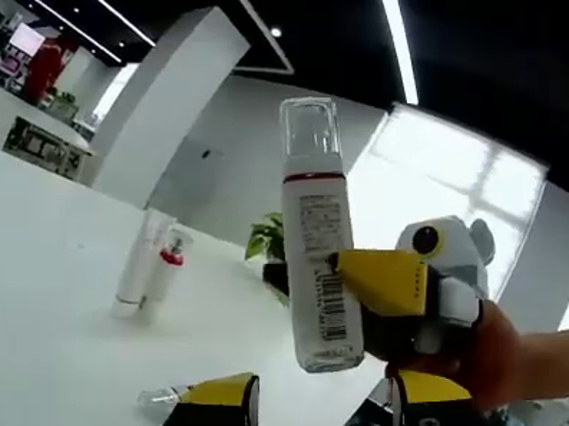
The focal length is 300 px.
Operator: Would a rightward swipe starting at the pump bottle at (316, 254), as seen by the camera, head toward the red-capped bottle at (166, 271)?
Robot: no
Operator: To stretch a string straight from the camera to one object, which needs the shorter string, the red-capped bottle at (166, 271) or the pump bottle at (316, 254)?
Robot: the pump bottle
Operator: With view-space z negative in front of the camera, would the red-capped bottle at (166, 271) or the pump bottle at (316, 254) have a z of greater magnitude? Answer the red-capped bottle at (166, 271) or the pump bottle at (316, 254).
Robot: the red-capped bottle
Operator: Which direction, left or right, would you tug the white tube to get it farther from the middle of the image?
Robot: left
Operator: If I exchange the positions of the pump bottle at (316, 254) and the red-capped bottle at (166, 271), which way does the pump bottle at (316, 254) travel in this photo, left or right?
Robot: left
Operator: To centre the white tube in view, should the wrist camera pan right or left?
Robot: left
